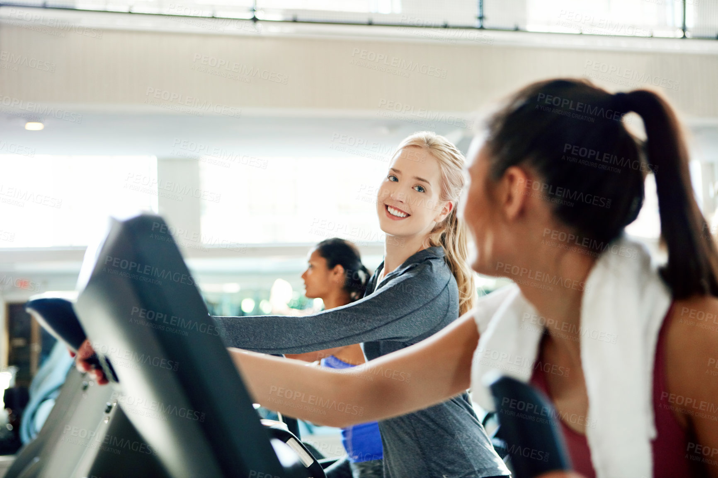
What's the depth of the blue sports bra at pixel (359, 433) in this frame? Reply in plain English.
Answer:
That's 8 feet.
The spot at (195, 340) and the spot at (571, 304): which one is nearer to the camera? Reply in plain English.
Answer:
Closer: the spot at (195, 340)
Give me the depth of the maroon tank top at pixel (664, 426). Reply in plain English.
Answer:
I'd estimate 4 feet.
Please tell me the depth of the spot at (629, 247) as seen from the camera. Reply in plain English.
Answer:
That's 5 feet.
